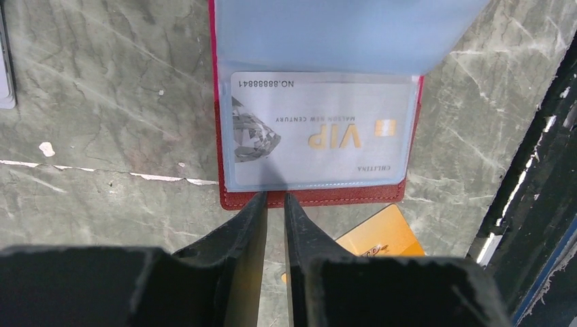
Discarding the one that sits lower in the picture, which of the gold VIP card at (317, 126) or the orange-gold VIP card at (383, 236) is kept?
the gold VIP card

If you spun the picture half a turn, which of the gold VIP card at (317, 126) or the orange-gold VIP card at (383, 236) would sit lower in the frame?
the gold VIP card

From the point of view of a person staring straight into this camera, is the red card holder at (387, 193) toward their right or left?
left

